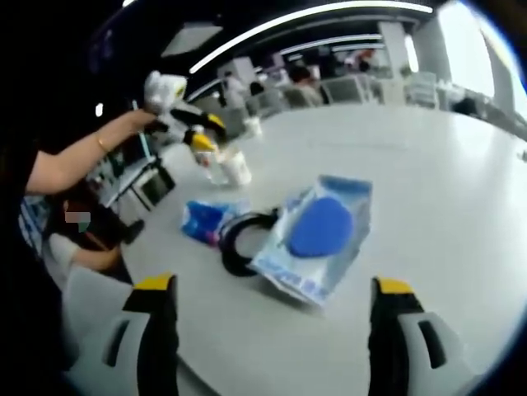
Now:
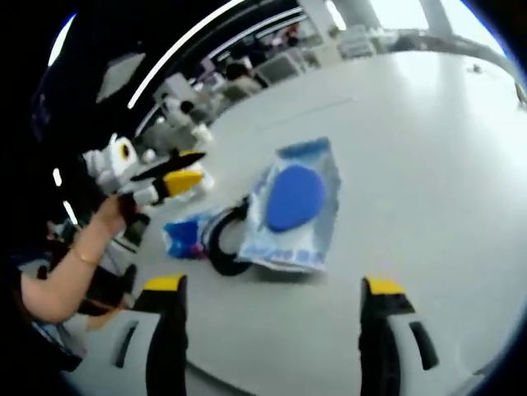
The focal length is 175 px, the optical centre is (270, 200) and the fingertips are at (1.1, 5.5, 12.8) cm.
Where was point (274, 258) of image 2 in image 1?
[283, 279]
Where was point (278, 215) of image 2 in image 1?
[301, 240]
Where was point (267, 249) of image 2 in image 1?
[280, 267]
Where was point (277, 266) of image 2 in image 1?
[283, 288]
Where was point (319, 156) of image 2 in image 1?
[357, 198]
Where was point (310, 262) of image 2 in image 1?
[313, 295]
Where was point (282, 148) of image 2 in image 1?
[325, 176]
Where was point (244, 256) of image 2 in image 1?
[257, 265]
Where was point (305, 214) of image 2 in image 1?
[326, 249]
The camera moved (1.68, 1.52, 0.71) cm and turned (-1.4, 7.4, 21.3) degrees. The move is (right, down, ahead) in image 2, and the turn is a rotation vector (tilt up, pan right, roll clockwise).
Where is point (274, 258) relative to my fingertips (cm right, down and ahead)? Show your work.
In image 1: (283, 279)
Lens distortion: too large to triangulate
Depth ≈ 17.5 cm
Right of the camera ≈ 0.3 cm
Down from the camera ≈ 6.0 cm
Offset = (right, down, depth) − fingertips = (0.3, 6.0, 17.5) − (1.1, 5.5, 12.8) = (-0.8, 0.5, 4.7) cm
If I closed now, would that point be between the fingertips? no
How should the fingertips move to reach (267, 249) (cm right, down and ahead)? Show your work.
In image 1: (280, 267)
Lens distortion: too large to triangulate
Depth ≈ 19.3 cm
Right of the camera = (x − centre x) × depth / focal length = (267 − 270) × 19.3 / 175 = -0.3 cm
Down from the camera = (y − centre y) × depth / focal length = (249 − 200) × 19.3 / 175 = 5.4 cm
Offset = (right, down, depth) − fingertips = (-0.3, 5.4, 19.3) − (1.1, 5.5, 12.8) = (-1.4, -0.1, 6.5) cm
If I closed now, would that point be between the fingertips? no
